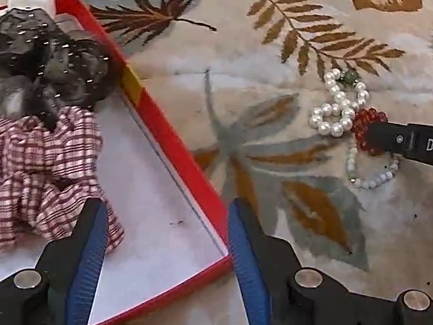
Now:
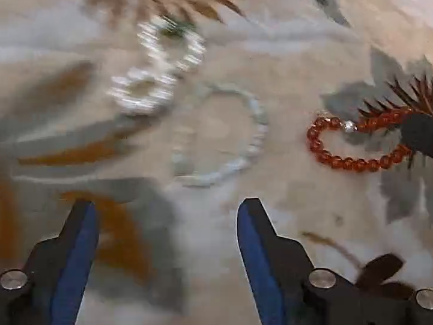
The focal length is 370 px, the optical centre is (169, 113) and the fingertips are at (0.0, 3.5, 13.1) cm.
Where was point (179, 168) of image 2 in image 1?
[352, 174]
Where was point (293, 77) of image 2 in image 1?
[426, 119]
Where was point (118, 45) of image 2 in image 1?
[308, 86]
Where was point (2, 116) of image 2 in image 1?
[233, 125]
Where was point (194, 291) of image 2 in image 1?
[372, 254]
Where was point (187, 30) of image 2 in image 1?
[355, 80]
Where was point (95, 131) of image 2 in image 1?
[301, 144]
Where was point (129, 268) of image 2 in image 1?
[333, 234]
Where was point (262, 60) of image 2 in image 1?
[405, 105]
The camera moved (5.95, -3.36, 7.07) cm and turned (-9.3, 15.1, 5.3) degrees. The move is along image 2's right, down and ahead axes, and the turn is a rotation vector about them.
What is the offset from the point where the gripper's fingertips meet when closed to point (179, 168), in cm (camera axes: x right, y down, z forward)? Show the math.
Match in image 1: (352, 174)
Lens distortion: too large to triangulate
Depth: about 17.5 cm
Right of the camera = (x - centre x) * depth / focal length = (179 - 169) * 17.5 / 370 = 0.5 cm
Down from the camera = (y - centre y) * depth / focal length = (168 - 113) * 17.5 / 370 = 2.6 cm
From the fingertips = (right, down, depth) - fingertips = (0.5, 2.6, 17.5) - (0.0, 3.5, 13.1) = (0.5, -0.9, 4.4) cm
Would the fingertips close on that exact spot? no
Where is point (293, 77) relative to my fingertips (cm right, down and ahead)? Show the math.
Match in image 1: (426, 119)
Lens distortion: significant, but it mostly cancels in the depth
Without the rotation = (426, 119) rotated by (9.3, -15.1, -5.3) degrees = (301, 44)
Shift in y = 44 - 77 = -33 px
Pixels from centre = 44 - 113 = -69 px
Depth = (focal length * move down - pixels from centre * move ahead) / shift = (370 * (-3.36) - (-69) * 7.07) / (-33) = (-1243.2 - (-487.83)) / (-33) = -755.37 / (-33) = 22.9 cm
Right of the camera: about 7.9 cm
Down from the camera: about -2.3 cm
From the fingertips = (right, down, depth) - fingertips = (7.9, -2.3, 22.9) - (0.0, 3.5, 13.1) = (7.9, -5.8, 9.8) cm
Would the fingertips close on that exact spot? no
